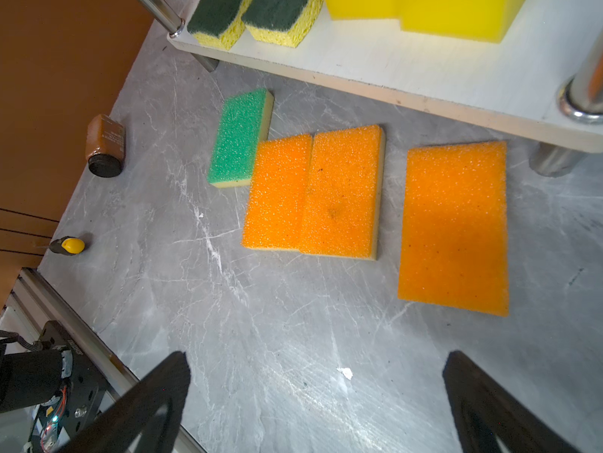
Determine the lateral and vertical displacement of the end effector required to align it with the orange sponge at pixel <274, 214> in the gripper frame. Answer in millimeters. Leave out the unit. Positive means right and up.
-44, -24
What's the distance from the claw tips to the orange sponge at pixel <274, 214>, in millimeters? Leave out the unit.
178
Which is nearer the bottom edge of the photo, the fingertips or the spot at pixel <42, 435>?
the spot at pixel <42, 435>
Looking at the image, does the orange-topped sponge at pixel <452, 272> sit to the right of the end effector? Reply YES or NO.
YES
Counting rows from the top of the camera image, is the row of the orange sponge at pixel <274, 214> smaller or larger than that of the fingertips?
smaller
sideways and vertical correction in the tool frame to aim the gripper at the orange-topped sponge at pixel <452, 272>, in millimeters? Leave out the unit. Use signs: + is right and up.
94, -23
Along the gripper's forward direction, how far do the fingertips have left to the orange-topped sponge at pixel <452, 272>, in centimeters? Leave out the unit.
8.0
